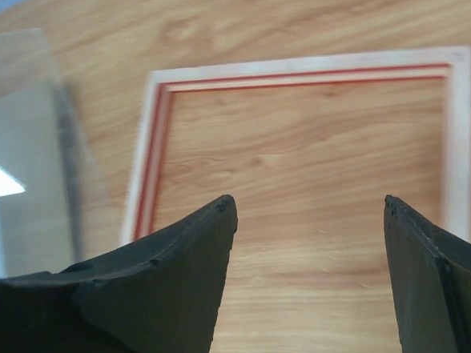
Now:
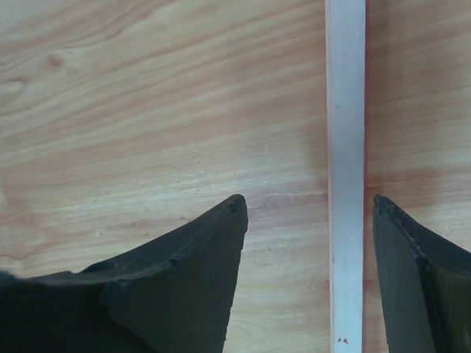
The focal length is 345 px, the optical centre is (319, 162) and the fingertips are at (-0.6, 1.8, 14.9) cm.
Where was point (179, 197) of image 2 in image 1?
[324, 256]
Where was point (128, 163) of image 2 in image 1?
[292, 229]
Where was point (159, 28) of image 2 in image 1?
[330, 147]
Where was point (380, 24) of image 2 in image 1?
out of view
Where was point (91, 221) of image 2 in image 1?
[253, 269]
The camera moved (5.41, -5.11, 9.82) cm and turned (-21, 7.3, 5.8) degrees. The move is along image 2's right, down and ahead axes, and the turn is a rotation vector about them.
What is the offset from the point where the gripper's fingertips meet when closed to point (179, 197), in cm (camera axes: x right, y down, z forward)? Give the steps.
Match in image 1: (324, 256)
Lens distortion: small
Corrected for the turn = (324, 256) rotated by (21, -7.3, -5.8) degrees = (283, 129)
Shift in x = 283 - 179 = 104 px
Pixels from centre = 283 - 319 = -36 px
Depth = (focal length × move right - pixels from centre × move ahead) / shift = (345 × 5.41 - (-36) × 9.82) / 104 = (1866.45 - (-353.52)) / 104 = 2219.97 / 104 = 21.3 cm
Right of the camera = (x - centre x) × depth / focal length = (179 - 319) × 21.3 / 345 = -8.6 cm
Down from the camera = (y - centre y) × depth / focal length = (197 - 162) × 21.3 / 345 = 2.2 cm
From the fingertips = (right, down, depth) - fingertips = (-8.6, 2.2, 21.3) - (-0.6, 1.8, 14.9) = (-8.0, 0.4, 6.4) cm
Between the fingers? no
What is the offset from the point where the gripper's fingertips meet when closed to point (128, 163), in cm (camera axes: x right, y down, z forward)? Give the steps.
Match in image 1: (292, 229)
Lens distortion: small
Corrected for the turn = (292, 229) rotated by (21, -7.3, -5.8) degrees = (247, 106)
Shift in x = 247 - 128 = 119 px
Pixels from centre = 247 - 319 = -72 px
Depth = (focal length × move right - pixels from centre × move ahead) / shift = (345 × 5.41 - (-72) × 9.82) / 119 = (1866.45 - (-707.04)) / 119 = 2573.49 / 119 = 21.6 cm
Right of the camera = (x - centre x) × depth / focal length = (128 - 319) × 21.6 / 345 = -12.0 cm
Down from the camera = (y - centre y) × depth / focal length = (163 - 162) × 21.6 / 345 = 0.1 cm
From the fingertips = (right, down, depth) - fingertips = (-12.0, 0.1, 21.6) - (-0.6, 1.8, 14.9) = (-11.4, -1.7, 6.7) cm
Between the fingers? no
